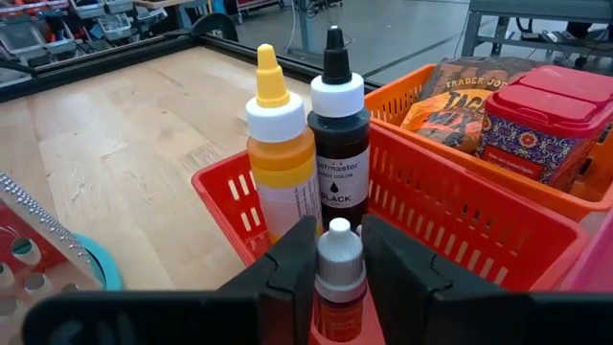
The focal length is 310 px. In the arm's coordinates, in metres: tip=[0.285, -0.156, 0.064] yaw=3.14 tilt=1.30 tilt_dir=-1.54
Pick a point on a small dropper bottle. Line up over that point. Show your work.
Small dropper bottle: pixel (339, 278)
Going straight down, the gripper lands at: (347, 332)
Gap right in the picture ≈ -0.001 m
Gap up in the picture ≈ -0.021 m (measured in the arm's xy plane; from this camera angle, the point appears above the landing spot)
Picture right, in the arm's axes = (cos(yaw), sin(yaw)) = (cos(3.14), sin(3.14)) = (-1.000, 0.002)
Picture up, in the arm's axes = (-sin(yaw), cos(yaw)) = (-0.002, -1.000)
Move = gap right · picture right + gap up · picture up = -0.001 · (-1.000, 0.002) + (-0.021) · (-0.002, -1.000) = (0.001, 0.021) m
Goal = tip + move = (0.285, -0.156) + (0.001, 0.021) = (0.286, -0.135) m
Length of the move = √(0.001² + 0.021²) = 0.021 m
Lined up before moving (within 0.02 m)? 0.021 ≥ 0.02, so no
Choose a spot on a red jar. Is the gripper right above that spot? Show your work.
Red jar: pixel (536, 121)
Going straight down, the gripper lands at: (347, 332)
Gap right in the picture ≈ 0.096 m
Gap up in the picture ≈ 0.051 m
Picture right, in the arm's axes = (cos(yaw), sin(yaw)) = (cos(3.14), sin(3.14)) = (-1.000, 0.002)
Picture up, in the arm's axes = (-sin(yaw), cos(yaw)) = (-0.002, -1.000)
Move = gap right · picture right + gap up · picture up = 0.096 · (-1.000, 0.002) + 0.051 · (-0.002, -1.000) = (-0.096, -0.051) m
Goal = tip + move = (0.285, -0.156) + (-0.096, -0.051) = (0.189, -0.207) m
Length of the move = √((-0.096)² + (-0.051)²) = 0.109 m
Lined up (within 0.02 m)? 0.109 ≥ 0.02, so no
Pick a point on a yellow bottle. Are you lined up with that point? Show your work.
Yellow bottle: pixel (281, 157)
Going straight down, the gripper lands at: (347, 332)
Gap right in the picture ≈ -0.023 m
Gap up in the picture ≈ 0.042 m
Picture right, in the arm's axes = (cos(yaw), sin(yaw)) = (cos(3.14), sin(3.14)) = (-1.000, 0.002)
Picture up, in the arm's axes = (-sin(yaw), cos(yaw)) = (-0.002, -1.000)
Move = gap right · picture right + gap up · picture up = -0.023 · (-1.000, 0.002) + 0.042 · (-0.002, -1.000) = (0.023, -0.042) m
Goal = tip + move = (0.285, -0.156) + (0.023, -0.042) = (0.308, -0.198) m
Length of the move = √(0.023² + (-0.042)²) = 0.048 m
Lined up (within 0.02 m)? 0.048 ≥ 0.02, so no
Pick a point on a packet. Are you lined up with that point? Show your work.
Packet: pixel (450, 101)
Going straight down, the gripper lands at: (347, 332)
Gap right in the picture ≈ 0.098 m
Gap up in the picture ≈ 0.152 m
Picture right, in the arm's axes = (cos(yaw), sin(yaw)) = (cos(3.14), sin(3.14)) = (-1.000, 0.002)
Picture up, in the arm's axes = (-sin(yaw), cos(yaw)) = (-0.002, -1.000)
Move = gap right · picture right + gap up · picture up = 0.098 · (-1.000, 0.002) + 0.152 · (-0.002, -1.000) = (-0.098, -0.152) m
Goal = tip + move = (0.285, -0.156) + (-0.098, -0.152) = (0.187, -0.308) m
Length of the move = √((-0.098)² + (-0.152)²) = 0.181 m
Lined up (within 0.02 m)? 0.181 ≥ 0.02, so no
